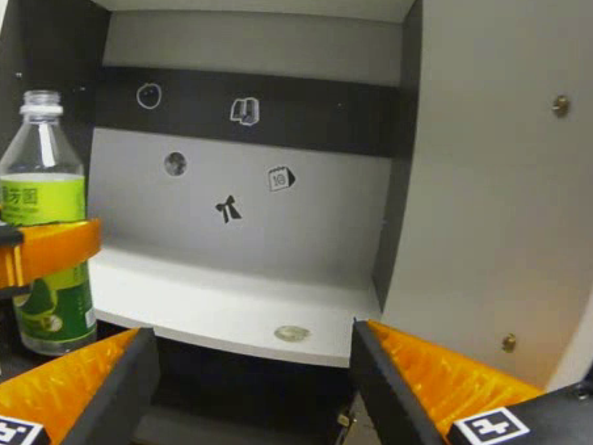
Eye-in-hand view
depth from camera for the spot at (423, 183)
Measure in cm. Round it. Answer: 30 cm
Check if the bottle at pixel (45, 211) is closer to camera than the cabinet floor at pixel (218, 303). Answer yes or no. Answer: Yes
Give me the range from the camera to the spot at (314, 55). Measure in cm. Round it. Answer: 54 cm
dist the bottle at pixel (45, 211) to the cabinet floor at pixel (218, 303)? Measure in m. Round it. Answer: 0.29 m
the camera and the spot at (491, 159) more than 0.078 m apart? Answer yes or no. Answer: Yes
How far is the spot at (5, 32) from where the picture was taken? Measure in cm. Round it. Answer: 34 cm
